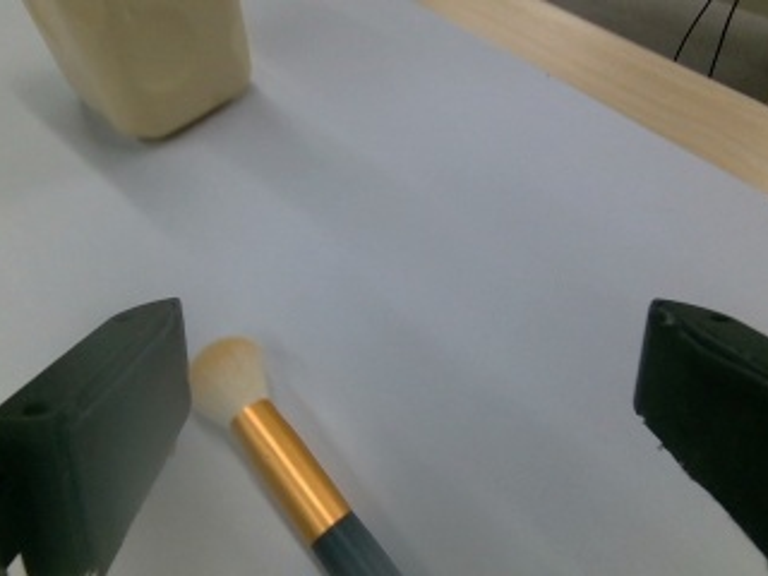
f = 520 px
- Counting pixel columns from the left edge, does the brush seen at (231, 399) come after the middle column?
- No.
- Is the strip of image to the left of the brush seen at (231, 399) narrower than the strip to its right?
- Yes.
